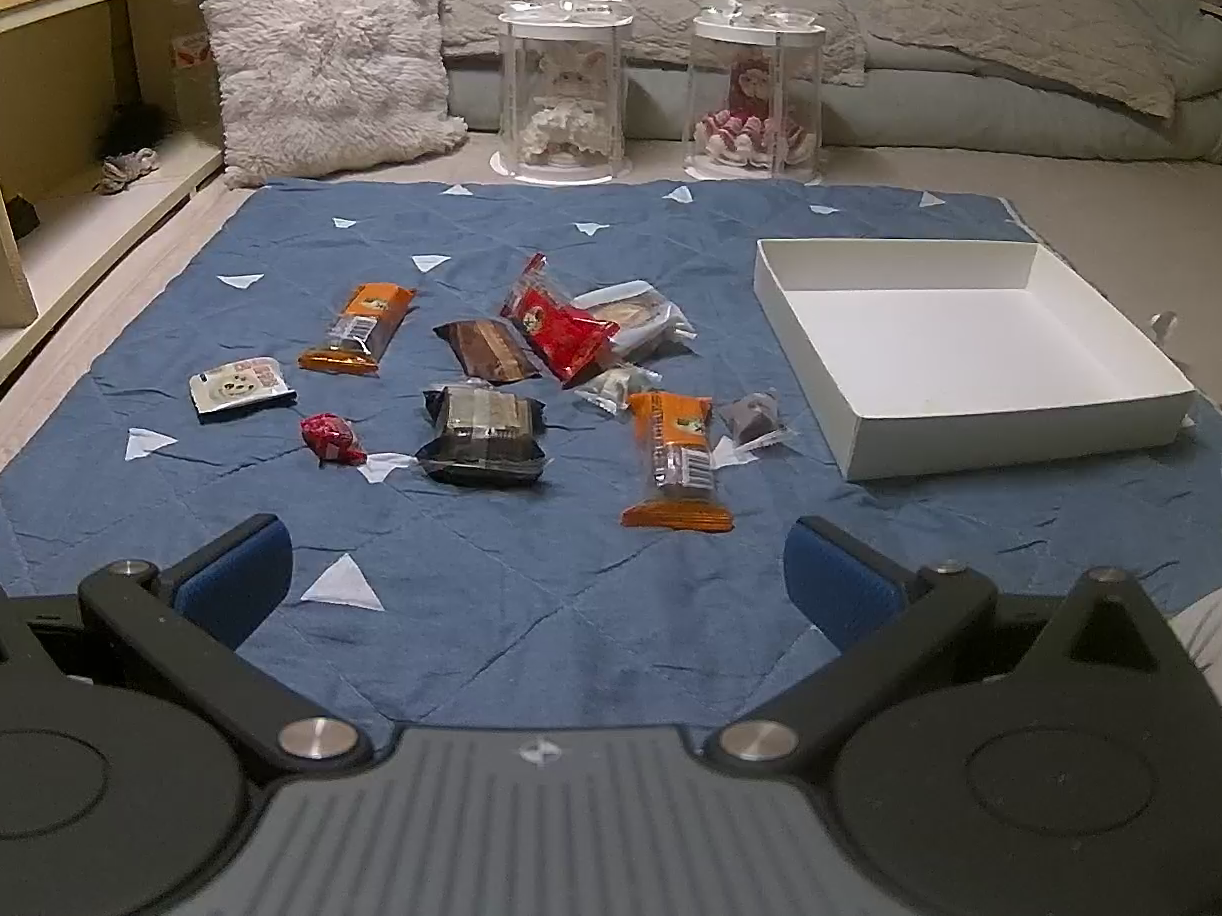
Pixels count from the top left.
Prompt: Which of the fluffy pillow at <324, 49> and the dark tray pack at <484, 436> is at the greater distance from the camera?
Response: The fluffy pillow.

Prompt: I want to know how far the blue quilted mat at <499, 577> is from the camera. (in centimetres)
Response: 37.5 cm.

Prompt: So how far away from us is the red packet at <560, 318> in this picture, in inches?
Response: 22.9 in.

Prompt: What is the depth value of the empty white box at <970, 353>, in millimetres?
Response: 563 mm.

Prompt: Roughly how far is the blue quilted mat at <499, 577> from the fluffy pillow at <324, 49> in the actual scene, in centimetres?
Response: 75.9 cm.

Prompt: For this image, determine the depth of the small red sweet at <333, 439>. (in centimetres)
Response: 44.8 cm.

